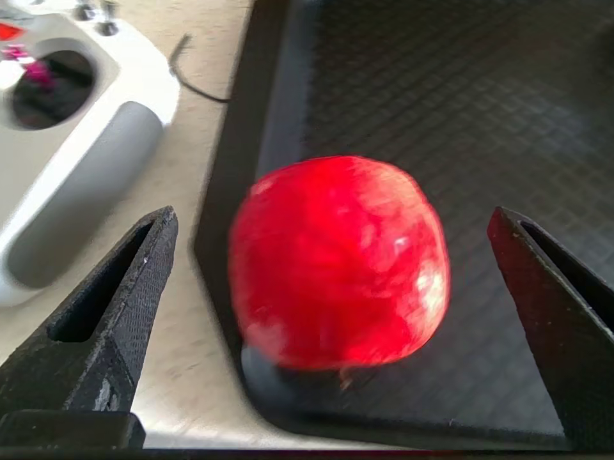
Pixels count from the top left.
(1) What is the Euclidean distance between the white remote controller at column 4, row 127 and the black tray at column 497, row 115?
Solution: Approx. 24.8 centimeters
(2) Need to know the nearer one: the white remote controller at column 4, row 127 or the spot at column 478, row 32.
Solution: The white remote controller at column 4, row 127
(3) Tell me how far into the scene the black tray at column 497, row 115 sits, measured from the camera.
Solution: Approx. 23.4 centimeters
